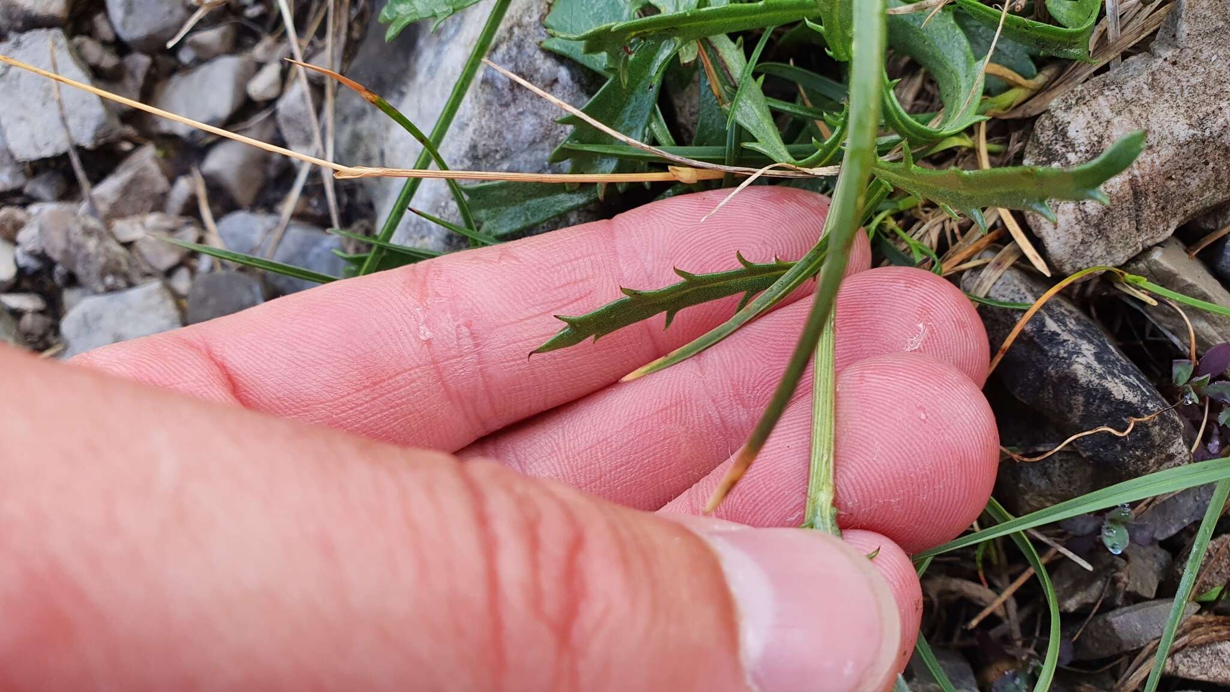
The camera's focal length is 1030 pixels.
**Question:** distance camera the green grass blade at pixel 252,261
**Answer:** 6 in

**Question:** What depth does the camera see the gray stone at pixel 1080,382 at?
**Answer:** 5 in

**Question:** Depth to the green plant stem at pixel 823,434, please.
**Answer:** 5 in

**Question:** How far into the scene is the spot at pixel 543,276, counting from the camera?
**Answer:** 6 in

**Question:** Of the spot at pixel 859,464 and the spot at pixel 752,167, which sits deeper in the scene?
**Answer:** The spot at pixel 752,167

